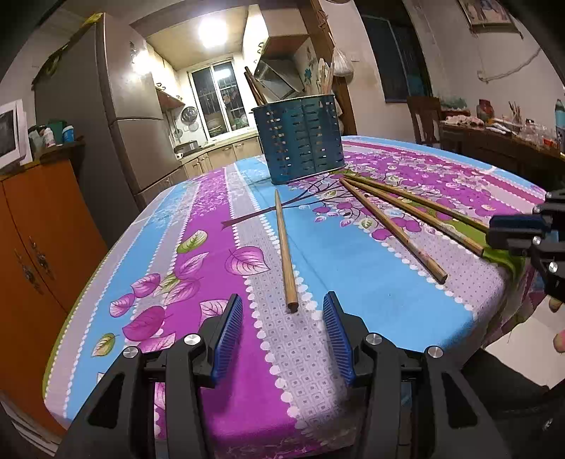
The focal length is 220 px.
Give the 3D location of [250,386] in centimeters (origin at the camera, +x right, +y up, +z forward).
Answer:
(-1.6, -7.7, 9.6)

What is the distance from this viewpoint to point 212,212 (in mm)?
337

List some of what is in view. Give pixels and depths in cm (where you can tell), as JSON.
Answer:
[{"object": "fridge", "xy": [120, 106], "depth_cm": 61.4}, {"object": "cluttered side table", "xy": [499, 137]}, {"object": "blue perforated utensil holder", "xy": [300, 137], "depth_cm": 33.6}, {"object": "orange cabinet", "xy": [39, 254]}, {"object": "flowered tablecloth", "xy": [212, 247], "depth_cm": 23.7}, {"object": "wooden chair", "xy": [424, 116], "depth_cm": 146.7}]

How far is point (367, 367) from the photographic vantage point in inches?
2.51

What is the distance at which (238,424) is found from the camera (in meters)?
0.077

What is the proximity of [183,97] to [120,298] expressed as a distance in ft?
11.978

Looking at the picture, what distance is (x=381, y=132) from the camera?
1529 millimetres

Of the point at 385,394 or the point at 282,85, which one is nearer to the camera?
the point at 385,394

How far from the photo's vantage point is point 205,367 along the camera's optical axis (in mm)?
66

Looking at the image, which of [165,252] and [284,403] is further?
[165,252]

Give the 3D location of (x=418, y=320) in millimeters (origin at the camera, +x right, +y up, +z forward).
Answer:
(80, -47, 102)

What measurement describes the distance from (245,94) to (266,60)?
1414mm

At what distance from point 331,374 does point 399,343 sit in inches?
1.58

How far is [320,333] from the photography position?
0.384 feet

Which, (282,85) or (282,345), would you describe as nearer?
(282,345)

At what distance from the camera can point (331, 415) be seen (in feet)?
0.243

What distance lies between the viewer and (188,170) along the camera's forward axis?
5.698 feet

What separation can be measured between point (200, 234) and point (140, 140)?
35.58 inches
